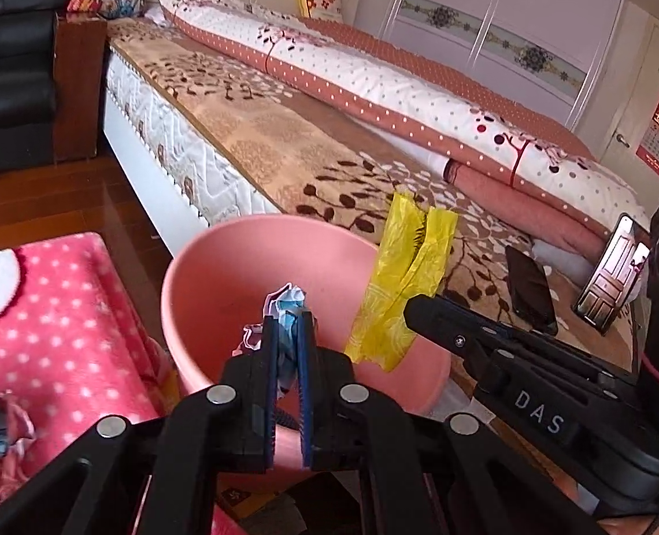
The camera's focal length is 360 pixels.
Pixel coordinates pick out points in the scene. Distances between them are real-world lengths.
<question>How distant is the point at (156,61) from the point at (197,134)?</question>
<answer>I'd say 35.9 cm.</answer>
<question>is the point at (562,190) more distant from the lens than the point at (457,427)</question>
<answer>yep</answer>
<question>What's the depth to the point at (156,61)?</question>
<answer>Approximately 71.0 cm.</answer>
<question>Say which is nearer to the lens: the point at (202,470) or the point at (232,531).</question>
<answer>Should be the point at (202,470).</answer>
